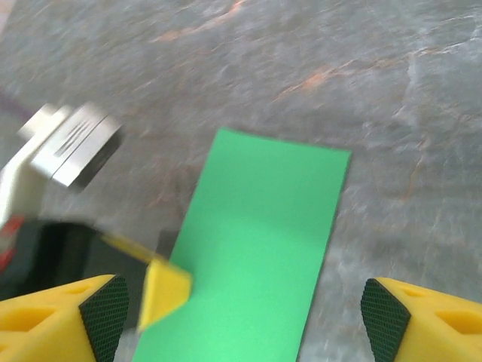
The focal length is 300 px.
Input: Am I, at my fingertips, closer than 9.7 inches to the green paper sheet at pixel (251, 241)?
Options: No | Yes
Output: Yes
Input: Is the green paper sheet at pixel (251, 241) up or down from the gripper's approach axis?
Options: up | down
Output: down
